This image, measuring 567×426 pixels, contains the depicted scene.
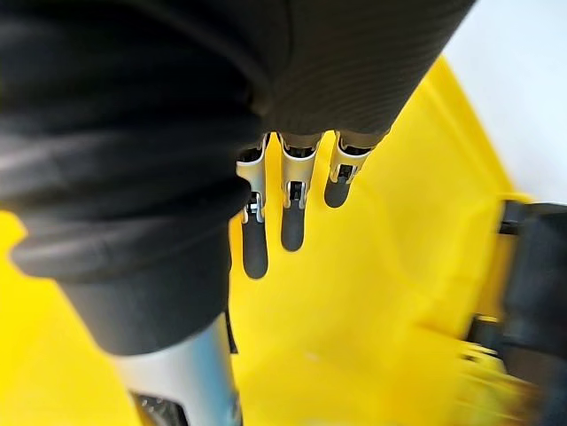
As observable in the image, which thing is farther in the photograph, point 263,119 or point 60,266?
point 263,119

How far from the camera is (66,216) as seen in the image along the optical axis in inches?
1.77

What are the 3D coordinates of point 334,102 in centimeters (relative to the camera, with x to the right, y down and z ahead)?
(1.5, -3.1, 6.9)

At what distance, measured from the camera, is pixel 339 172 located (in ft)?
0.465

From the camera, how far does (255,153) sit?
12.5cm

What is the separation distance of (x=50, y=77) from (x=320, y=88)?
51mm

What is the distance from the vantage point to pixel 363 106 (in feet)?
0.237

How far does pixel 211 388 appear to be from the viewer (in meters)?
0.065

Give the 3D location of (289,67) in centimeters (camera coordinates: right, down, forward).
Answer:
(0.3, -3.2, 5.5)

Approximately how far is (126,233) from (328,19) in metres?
0.050

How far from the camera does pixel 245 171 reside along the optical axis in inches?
4.98

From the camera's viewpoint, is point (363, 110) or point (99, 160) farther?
point (363, 110)

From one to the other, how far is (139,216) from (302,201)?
11.7cm

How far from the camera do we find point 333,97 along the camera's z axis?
0.220 ft

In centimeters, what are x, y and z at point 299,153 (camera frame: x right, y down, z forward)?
(1.1, -3.2, 12.4)

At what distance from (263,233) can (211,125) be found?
0.364ft

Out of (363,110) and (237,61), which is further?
(363,110)

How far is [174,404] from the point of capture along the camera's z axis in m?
0.060

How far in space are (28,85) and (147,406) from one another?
2.52 inches

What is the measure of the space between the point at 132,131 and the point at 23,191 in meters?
0.019

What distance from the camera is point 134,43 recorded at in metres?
0.038
